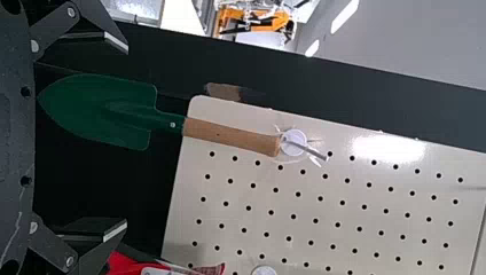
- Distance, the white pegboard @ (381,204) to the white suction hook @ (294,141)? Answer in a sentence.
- My estimate is 142 mm.
